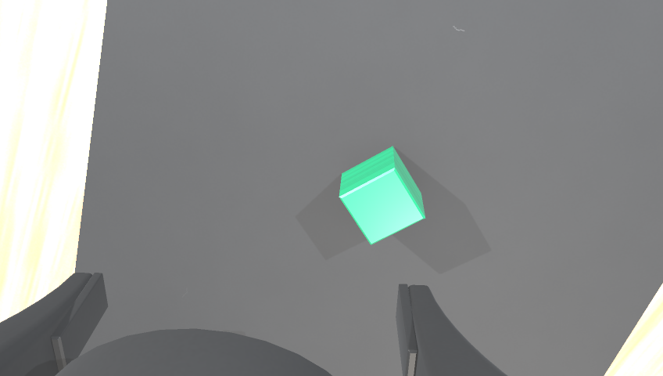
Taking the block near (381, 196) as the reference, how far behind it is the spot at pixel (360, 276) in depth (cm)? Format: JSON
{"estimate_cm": 3.9}

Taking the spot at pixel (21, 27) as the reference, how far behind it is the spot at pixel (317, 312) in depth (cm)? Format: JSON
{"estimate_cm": 4.2}

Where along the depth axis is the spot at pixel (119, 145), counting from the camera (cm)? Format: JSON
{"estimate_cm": 22.4}

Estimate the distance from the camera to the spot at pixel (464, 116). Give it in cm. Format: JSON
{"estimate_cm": 21.1}

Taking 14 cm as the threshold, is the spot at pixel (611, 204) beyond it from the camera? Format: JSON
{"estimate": true}

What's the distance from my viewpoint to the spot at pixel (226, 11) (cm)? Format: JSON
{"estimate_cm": 20.1}

